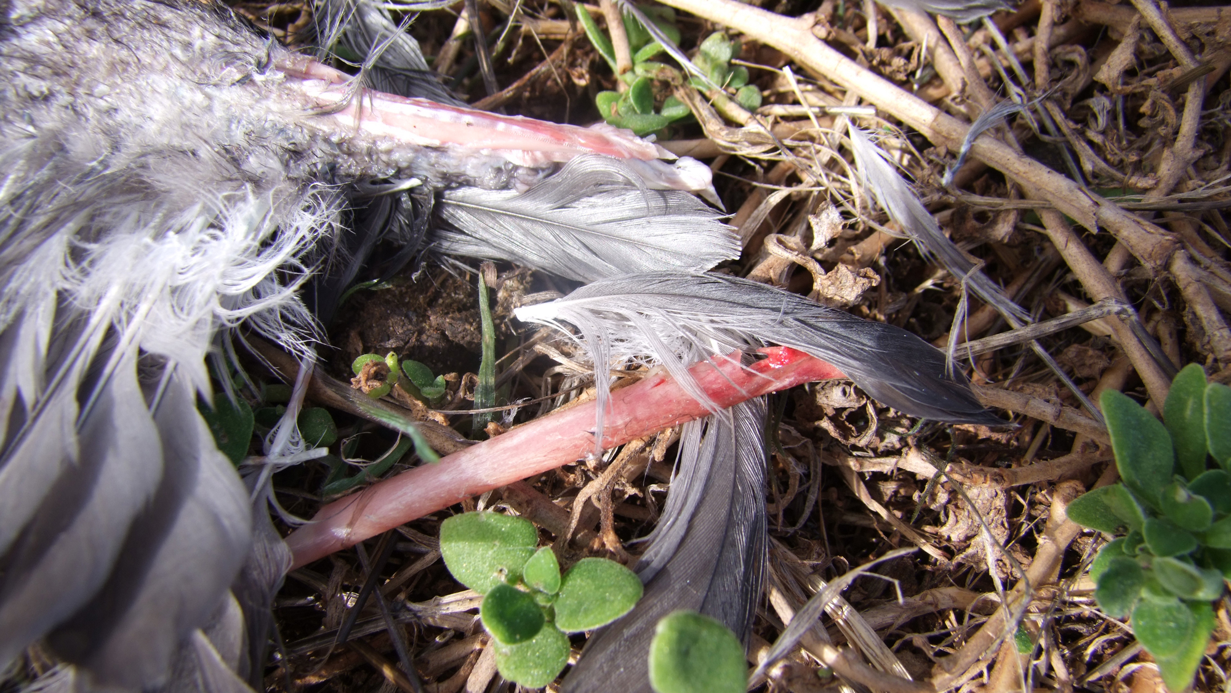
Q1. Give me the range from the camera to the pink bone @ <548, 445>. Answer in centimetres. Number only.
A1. 9.1

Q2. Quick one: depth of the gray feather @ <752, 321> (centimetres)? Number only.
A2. 9.2

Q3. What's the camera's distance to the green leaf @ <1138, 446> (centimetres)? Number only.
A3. 7.8

